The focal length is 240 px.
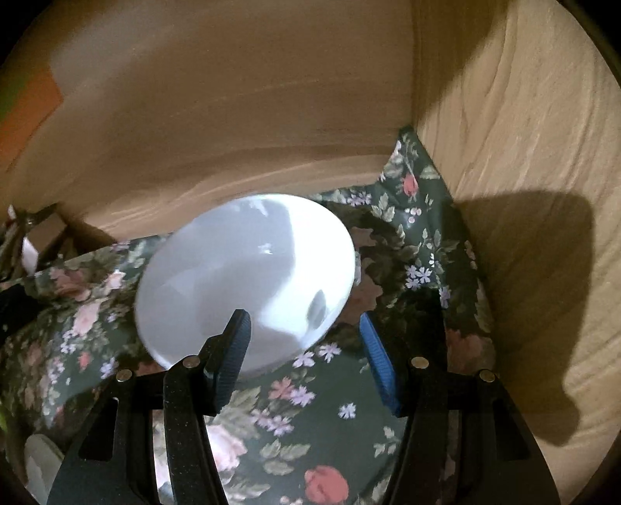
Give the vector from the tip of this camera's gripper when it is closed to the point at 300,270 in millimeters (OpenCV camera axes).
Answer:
(-4, -27, 42)

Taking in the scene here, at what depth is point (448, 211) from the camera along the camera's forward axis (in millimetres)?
128

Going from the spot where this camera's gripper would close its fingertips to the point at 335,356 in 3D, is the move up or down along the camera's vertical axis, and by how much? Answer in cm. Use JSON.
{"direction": "down", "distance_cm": 2.5}

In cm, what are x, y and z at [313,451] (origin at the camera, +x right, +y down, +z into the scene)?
(0.5, 11.3, 10.6)

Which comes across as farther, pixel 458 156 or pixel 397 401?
pixel 458 156

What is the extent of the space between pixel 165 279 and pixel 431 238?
0.186 metres

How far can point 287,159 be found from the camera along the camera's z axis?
20.0 centimetres

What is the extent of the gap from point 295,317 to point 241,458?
0.343ft

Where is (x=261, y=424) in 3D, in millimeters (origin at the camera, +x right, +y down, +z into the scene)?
(-26, 102, 119)

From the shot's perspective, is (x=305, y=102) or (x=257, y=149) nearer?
(x=305, y=102)

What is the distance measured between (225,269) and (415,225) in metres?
0.164

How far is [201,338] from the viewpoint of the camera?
15.2cm

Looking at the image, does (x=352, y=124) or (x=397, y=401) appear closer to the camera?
(x=397, y=401)

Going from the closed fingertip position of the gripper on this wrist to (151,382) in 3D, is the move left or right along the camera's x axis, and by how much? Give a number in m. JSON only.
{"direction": "left", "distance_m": 0.055}

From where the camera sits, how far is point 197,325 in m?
0.157

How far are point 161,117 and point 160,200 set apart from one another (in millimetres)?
93

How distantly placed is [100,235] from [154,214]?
0.109 meters

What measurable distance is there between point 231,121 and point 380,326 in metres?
0.180

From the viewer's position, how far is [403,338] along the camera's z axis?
0.140 metres

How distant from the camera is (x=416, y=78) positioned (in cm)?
13.1

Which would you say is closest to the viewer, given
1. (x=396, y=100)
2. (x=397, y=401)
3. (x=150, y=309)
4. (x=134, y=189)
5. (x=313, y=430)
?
(x=397, y=401)

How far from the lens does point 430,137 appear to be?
5.64 inches

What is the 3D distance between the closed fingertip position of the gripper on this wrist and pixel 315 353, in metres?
0.029

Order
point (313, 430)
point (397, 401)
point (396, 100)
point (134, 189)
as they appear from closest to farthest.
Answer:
1. point (397, 401)
2. point (313, 430)
3. point (396, 100)
4. point (134, 189)

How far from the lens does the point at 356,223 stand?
0.212m

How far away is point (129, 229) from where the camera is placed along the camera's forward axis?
234mm

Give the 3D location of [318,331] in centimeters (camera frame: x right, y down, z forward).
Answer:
(0.6, 3.3, 10.3)
